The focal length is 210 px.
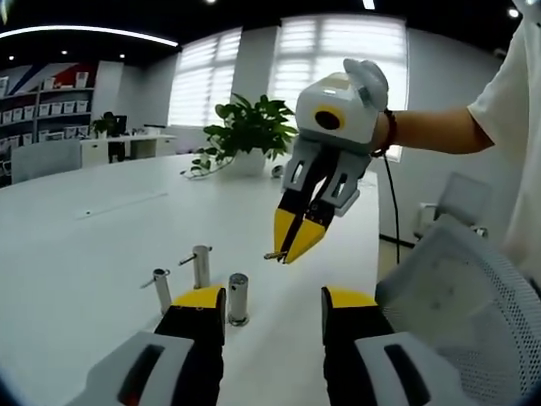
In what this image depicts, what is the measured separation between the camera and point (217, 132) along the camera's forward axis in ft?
2.61

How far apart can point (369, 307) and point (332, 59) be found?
282.2 cm

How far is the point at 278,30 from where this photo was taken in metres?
2.29

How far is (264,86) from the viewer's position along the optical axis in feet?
8.51

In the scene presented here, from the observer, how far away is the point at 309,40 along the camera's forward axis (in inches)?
85.38

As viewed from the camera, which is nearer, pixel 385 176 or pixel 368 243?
pixel 368 243

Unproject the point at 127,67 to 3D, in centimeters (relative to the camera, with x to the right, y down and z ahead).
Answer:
(-368.7, -343.7, 367.0)

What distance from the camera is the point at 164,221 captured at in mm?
419

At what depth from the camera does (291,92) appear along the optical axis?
8.114ft

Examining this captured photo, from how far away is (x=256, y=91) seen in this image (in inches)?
105.13

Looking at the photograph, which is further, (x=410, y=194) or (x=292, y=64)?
(x=292, y=64)

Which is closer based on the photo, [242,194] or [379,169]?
[242,194]

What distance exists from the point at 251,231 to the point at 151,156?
325.6cm

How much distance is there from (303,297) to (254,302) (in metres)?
0.07

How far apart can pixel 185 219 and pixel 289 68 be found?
2.71m

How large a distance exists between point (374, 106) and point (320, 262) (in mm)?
278

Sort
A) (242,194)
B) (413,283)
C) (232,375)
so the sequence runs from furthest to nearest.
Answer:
1. (242,194)
2. (413,283)
3. (232,375)

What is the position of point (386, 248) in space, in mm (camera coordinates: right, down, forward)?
(1298, 519, 2091)

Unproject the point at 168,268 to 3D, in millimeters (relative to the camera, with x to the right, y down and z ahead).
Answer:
(-153, 99, 282)

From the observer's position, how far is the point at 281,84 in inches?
98.87

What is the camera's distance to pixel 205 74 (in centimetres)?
318.7

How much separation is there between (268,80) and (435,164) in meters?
2.36

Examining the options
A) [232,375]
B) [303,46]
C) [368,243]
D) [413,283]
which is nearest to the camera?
[232,375]
